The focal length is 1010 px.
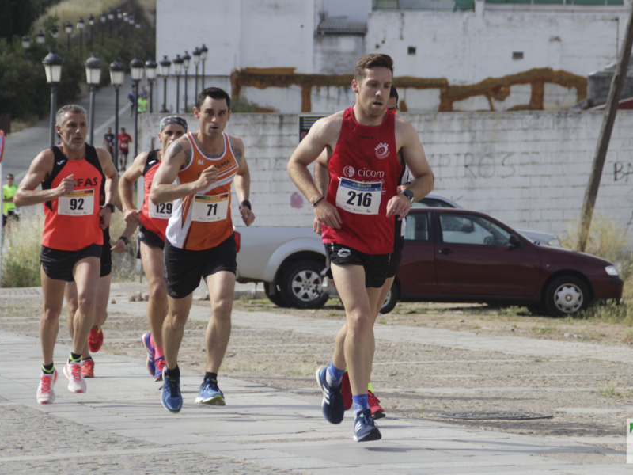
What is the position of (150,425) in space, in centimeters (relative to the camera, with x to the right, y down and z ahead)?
(-100, 114, 611)

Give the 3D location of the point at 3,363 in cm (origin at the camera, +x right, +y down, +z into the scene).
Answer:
(-277, 112, 891)

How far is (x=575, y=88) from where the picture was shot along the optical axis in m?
53.8

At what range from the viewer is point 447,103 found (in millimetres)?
54037

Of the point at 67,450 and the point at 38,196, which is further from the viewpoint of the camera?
the point at 38,196

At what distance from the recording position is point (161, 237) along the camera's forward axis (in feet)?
25.4

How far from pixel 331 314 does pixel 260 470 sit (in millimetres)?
9220

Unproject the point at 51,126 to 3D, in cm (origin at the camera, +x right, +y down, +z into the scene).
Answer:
(-450, -189, 1711)

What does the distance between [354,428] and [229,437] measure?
0.76 meters

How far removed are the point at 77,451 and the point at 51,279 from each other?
6.82ft

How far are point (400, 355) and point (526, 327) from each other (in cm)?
342

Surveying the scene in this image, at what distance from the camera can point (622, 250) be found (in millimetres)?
19290

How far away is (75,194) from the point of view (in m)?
7.21

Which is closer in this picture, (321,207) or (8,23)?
(321,207)

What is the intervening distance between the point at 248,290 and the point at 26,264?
4608mm

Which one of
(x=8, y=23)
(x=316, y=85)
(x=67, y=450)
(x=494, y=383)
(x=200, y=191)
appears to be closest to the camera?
(x=67, y=450)

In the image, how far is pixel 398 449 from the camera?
17.8 ft

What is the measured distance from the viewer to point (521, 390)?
25.5ft

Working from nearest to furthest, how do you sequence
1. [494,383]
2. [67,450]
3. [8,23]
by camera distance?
1. [67,450]
2. [494,383]
3. [8,23]

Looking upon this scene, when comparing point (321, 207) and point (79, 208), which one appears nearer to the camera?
point (321, 207)

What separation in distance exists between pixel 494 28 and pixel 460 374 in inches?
1866

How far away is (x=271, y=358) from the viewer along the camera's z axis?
954cm

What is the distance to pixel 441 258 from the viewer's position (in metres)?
14.0
